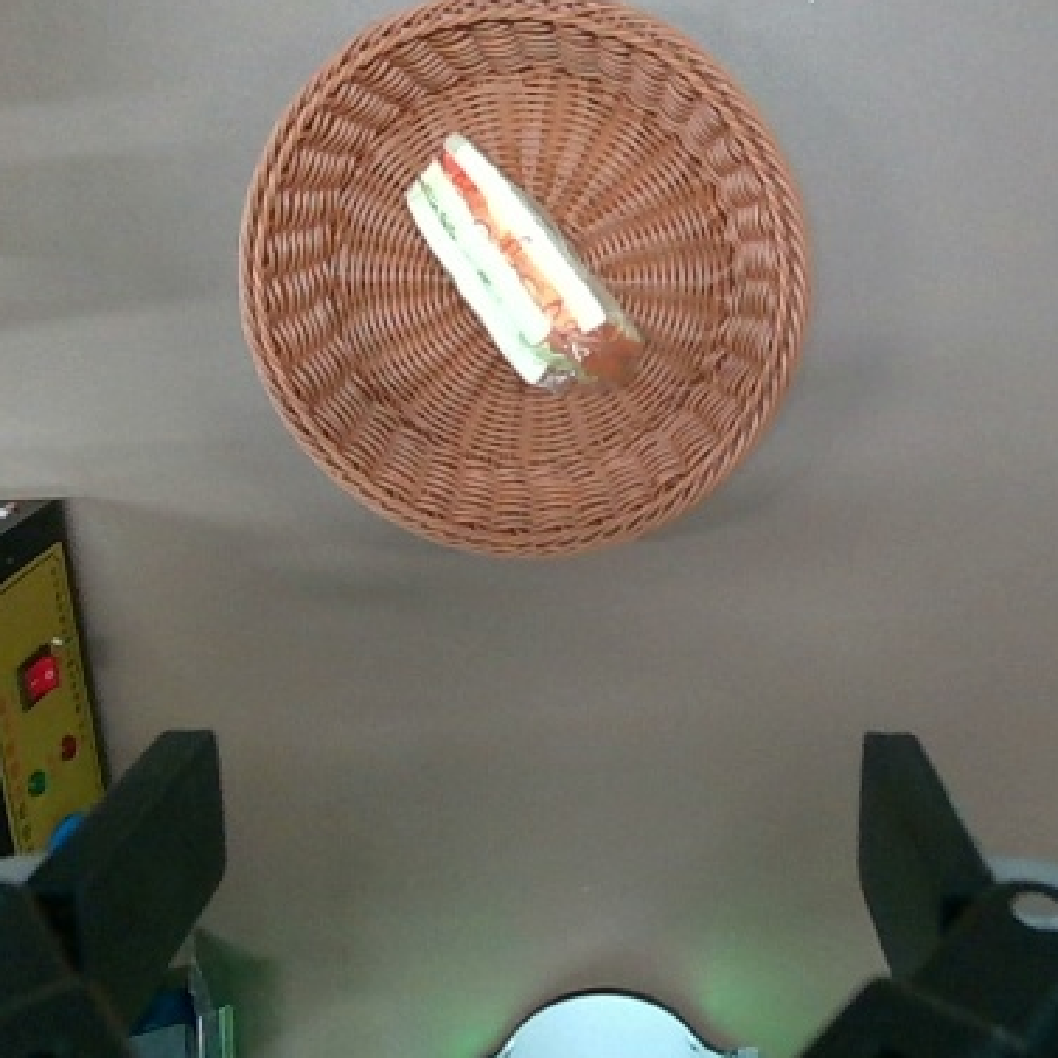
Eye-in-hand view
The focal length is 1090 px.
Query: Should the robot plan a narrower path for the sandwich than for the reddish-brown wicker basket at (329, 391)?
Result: yes
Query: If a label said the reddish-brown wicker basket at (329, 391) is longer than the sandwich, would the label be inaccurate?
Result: no
